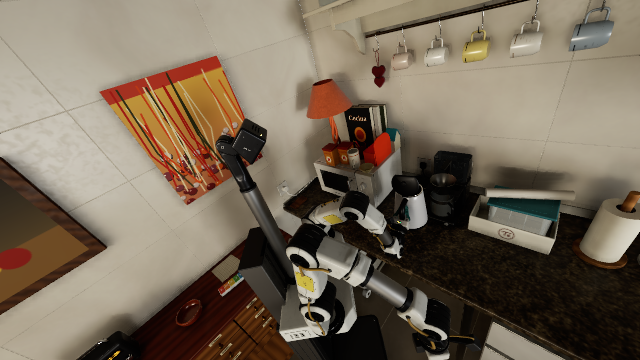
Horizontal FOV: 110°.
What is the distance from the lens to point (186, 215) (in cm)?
120.5

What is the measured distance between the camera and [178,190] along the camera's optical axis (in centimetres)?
112.8

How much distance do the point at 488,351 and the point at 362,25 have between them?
168.0 cm

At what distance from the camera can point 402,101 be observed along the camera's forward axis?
4.311 feet

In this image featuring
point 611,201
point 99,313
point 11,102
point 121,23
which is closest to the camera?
point 11,102

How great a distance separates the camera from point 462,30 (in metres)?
0.960

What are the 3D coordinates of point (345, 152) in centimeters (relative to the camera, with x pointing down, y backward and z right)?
(-16.5, -136.7, 15.3)

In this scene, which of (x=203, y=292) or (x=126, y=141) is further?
(x=203, y=292)

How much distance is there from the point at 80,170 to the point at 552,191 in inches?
73.55

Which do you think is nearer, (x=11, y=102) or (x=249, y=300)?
(x=11, y=102)

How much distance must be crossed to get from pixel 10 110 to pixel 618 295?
2.118 meters

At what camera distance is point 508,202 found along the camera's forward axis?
96.7cm

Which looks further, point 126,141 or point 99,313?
point 99,313

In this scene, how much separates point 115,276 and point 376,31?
5.724ft

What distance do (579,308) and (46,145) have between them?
1.941 m

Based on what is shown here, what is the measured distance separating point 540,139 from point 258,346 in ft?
5.716

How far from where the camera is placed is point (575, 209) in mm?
1039

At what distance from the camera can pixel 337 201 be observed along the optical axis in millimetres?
836

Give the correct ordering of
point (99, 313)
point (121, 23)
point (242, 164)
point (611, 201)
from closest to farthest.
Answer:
point (242, 164), point (611, 201), point (121, 23), point (99, 313)

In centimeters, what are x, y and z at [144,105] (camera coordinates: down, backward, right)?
(-31.6, -96.3, -74.3)

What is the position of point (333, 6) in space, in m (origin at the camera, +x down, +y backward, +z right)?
(-0.778, -1.019, 0.061)

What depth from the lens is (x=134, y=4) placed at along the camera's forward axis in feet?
2.929

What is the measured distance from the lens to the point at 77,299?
96.8 centimetres
